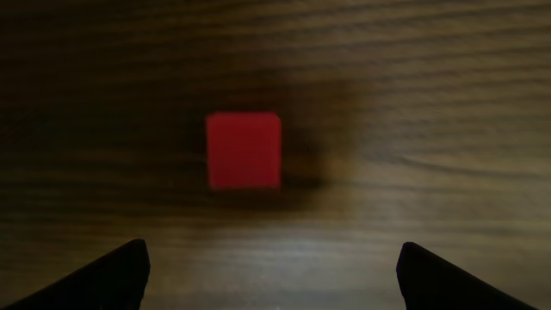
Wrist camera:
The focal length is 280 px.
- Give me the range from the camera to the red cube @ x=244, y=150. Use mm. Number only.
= 107
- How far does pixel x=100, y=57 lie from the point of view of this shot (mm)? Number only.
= 117
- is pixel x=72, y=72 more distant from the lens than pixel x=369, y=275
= Nope.
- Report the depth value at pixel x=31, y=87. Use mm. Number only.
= 118
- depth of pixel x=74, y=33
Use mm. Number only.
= 115
